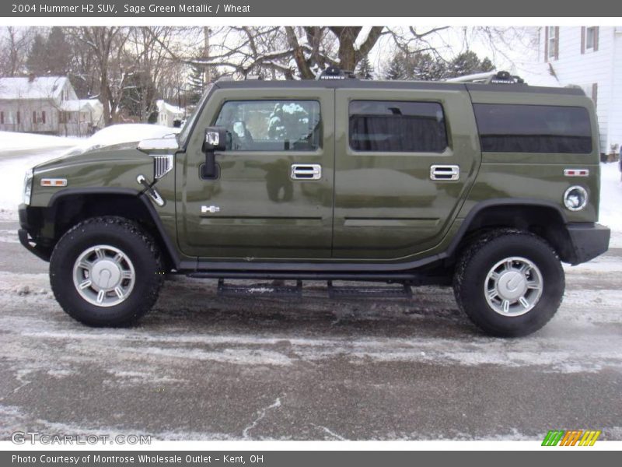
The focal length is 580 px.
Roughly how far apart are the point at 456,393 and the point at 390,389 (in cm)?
43

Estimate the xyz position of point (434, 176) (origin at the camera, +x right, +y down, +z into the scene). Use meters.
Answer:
(0.99, -0.46, 4.64)

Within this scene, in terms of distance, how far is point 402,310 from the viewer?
552cm

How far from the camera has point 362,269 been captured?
4.81 meters

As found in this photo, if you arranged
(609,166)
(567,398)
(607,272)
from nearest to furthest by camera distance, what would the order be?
1. (567,398)
2. (607,272)
3. (609,166)

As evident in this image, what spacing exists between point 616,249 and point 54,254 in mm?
7660

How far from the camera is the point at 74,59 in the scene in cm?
5091

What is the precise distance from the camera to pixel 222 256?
4824 mm

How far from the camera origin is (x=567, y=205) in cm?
468

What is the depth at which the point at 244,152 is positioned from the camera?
463 cm

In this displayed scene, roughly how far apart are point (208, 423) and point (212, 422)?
0.03 m

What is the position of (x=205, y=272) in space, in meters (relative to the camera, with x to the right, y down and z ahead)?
(-0.88, 0.32, 4.82)

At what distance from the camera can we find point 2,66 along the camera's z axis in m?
49.0

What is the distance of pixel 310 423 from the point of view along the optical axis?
3.40 metres

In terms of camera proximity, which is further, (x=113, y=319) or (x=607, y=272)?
(x=607, y=272)

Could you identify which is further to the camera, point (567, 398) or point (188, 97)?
point (188, 97)

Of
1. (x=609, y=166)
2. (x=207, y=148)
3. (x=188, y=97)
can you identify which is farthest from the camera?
(x=188, y=97)

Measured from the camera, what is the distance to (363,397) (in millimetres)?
3736

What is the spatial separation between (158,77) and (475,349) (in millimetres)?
22760

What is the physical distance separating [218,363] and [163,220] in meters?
1.27

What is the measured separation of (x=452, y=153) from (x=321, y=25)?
8131 millimetres

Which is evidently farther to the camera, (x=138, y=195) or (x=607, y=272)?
(x=607, y=272)

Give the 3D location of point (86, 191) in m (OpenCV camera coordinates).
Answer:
(-1.80, -0.34, 4.63)
